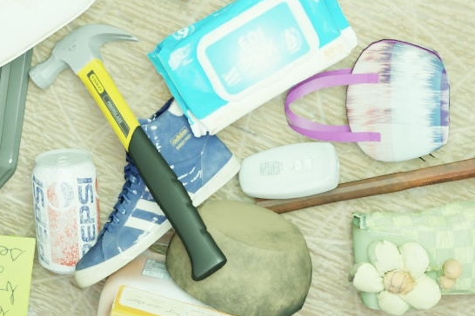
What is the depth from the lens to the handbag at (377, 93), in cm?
87.1
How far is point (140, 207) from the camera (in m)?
0.86
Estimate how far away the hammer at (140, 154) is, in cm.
84.8
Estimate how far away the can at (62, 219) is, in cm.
95.4
